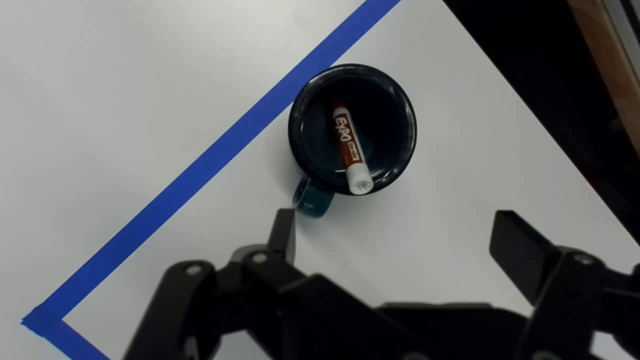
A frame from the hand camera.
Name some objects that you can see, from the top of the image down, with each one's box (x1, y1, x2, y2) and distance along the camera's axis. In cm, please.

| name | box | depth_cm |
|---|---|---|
| blue tape | [22, 0, 400, 348] | 36.1 |
| dark teal mug | [288, 64, 416, 218] | 32.9 |

